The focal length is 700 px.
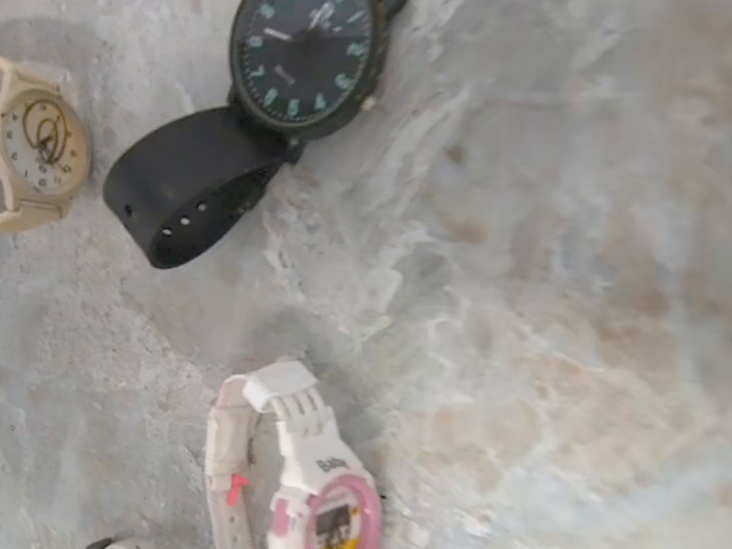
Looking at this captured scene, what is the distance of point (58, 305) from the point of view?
0.232 meters

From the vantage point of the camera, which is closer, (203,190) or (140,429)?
(203,190)

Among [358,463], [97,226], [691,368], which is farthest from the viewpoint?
[97,226]

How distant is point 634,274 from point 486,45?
0.058 metres

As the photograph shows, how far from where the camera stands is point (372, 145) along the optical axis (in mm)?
180

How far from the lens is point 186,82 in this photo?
0.205m

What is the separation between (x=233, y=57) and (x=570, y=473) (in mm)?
124

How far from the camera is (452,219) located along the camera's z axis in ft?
0.559

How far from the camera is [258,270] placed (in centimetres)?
19.5

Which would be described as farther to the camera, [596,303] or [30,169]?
[30,169]

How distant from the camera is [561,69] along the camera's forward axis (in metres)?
0.160

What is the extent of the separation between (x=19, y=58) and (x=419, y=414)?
174mm

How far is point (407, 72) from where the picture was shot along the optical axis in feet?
0.575

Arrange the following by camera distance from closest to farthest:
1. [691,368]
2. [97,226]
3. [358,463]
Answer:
[691,368]
[358,463]
[97,226]

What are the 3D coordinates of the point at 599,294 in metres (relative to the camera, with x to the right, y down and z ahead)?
(0.050, 0.005, 0.156)

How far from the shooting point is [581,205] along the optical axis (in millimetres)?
157

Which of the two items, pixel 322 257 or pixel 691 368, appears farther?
pixel 322 257

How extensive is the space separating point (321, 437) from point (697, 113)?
0.345 feet

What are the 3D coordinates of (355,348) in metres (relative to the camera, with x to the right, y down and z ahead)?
(-0.004, 0.019, 0.182)

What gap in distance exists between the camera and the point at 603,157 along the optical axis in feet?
0.511

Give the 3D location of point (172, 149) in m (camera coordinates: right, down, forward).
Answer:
(-0.047, -0.027, 0.170)

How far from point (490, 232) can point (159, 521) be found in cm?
13.5

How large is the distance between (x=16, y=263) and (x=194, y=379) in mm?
85
